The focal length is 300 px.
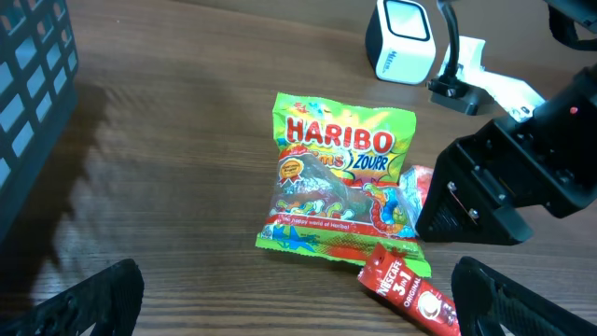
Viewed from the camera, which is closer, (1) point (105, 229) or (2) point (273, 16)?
(1) point (105, 229)

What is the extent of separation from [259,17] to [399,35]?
9.86 inches

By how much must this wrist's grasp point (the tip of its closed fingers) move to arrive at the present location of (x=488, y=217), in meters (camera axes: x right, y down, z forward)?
(0.114, -0.005, 0.085)

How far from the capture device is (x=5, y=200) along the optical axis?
0.196 meters

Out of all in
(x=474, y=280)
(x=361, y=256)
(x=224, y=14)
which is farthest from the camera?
(x=224, y=14)

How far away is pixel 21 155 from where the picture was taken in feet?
0.667

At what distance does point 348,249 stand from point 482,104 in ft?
0.479

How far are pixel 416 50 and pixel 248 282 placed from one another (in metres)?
0.401

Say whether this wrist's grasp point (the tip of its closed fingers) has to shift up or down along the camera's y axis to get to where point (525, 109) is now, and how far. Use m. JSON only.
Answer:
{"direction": "up", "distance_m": 0.071}

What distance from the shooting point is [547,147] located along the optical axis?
0.572ft

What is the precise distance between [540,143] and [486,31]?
0.564 m

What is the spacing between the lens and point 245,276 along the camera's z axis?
22.6 cm

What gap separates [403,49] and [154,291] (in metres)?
0.432

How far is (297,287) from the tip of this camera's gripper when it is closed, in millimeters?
145

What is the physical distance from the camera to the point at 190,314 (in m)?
0.201

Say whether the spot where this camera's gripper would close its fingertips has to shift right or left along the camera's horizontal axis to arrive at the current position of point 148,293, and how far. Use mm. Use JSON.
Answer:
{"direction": "left", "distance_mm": 102}

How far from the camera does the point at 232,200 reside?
27.0 cm

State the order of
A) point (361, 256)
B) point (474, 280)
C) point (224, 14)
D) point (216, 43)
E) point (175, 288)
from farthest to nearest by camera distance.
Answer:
point (224, 14) > point (216, 43) > point (361, 256) > point (175, 288) > point (474, 280)

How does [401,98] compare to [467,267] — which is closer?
[467,267]

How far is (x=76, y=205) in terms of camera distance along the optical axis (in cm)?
23.5

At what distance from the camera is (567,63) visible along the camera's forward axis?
2.254 feet

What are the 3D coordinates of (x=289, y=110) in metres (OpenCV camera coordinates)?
(-0.010, -0.058, 0.304)

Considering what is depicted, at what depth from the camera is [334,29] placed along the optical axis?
0.573 metres

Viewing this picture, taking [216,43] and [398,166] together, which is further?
[216,43]

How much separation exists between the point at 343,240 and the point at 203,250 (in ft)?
0.355

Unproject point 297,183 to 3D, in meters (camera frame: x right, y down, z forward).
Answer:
(-0.002, 0.012, 0.258)

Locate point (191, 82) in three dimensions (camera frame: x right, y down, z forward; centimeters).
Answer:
(-13.4, -10.6, 37.2)
